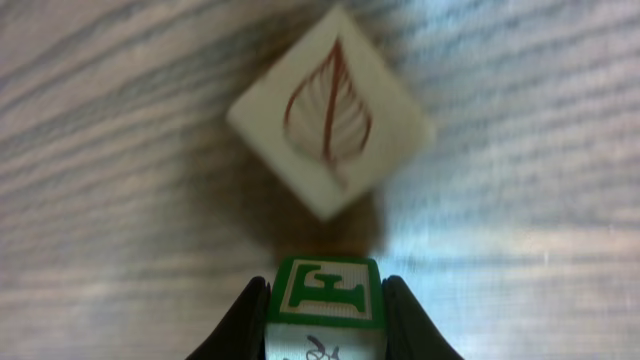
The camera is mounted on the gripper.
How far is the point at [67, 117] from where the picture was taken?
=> 10.0 cm
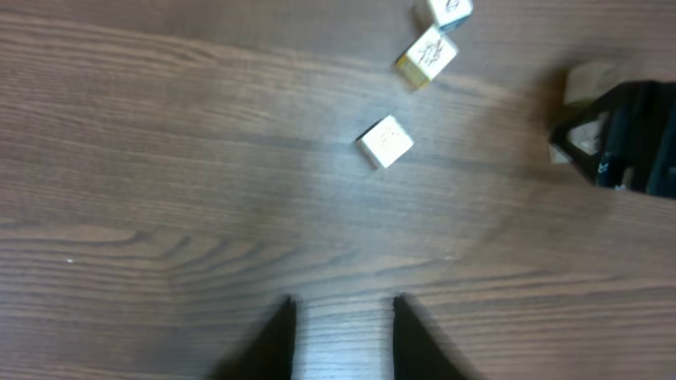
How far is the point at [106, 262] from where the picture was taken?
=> 28.2 cm
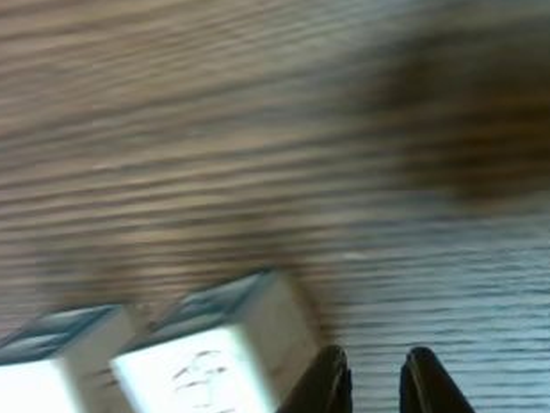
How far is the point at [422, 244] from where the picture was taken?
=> 12.5 cm
